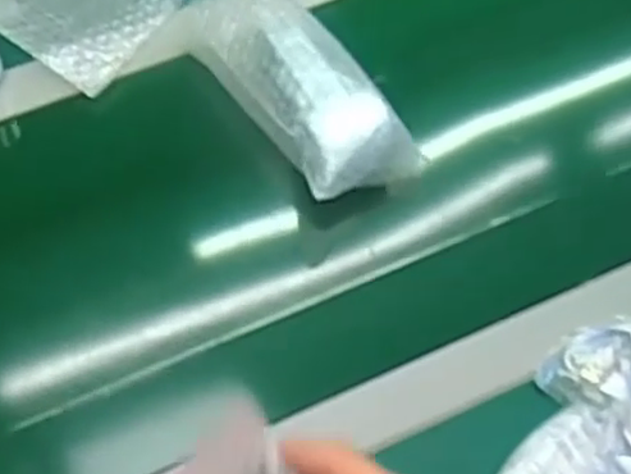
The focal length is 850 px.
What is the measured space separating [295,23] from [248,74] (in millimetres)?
50

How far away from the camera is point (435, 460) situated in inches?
21.62

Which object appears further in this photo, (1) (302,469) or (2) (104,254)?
(2) (104,254)

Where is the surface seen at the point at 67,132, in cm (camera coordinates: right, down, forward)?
(-22.1, -9.3, 75.1)

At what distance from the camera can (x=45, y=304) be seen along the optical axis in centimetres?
95.9

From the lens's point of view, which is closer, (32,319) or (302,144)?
(302,144)

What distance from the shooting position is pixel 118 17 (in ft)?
2.239

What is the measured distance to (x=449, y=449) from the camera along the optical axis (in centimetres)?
55.4

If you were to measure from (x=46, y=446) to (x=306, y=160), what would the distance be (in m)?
0.557

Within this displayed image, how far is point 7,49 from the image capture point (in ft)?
2.143

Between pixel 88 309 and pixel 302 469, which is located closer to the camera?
pixel 302 469

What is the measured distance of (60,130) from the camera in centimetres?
74.5

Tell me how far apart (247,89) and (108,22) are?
14.4 centimetres

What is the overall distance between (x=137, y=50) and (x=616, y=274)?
0.398 meters

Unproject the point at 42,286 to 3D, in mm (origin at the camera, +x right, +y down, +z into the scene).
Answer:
(-307, 55, 940)

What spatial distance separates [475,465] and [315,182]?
0.699ft

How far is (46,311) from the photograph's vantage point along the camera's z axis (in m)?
0.962

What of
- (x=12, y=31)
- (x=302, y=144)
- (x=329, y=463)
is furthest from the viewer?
(x=12, y=31)

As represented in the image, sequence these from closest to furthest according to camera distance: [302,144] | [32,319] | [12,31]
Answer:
[302,144] → [12,31] → [32,319]

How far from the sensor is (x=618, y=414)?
53.8 centimetres

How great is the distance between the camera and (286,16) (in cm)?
63.4

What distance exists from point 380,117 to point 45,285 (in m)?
0.513

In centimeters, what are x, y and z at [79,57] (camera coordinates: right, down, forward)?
(-18.5, -14.1, 66.4)
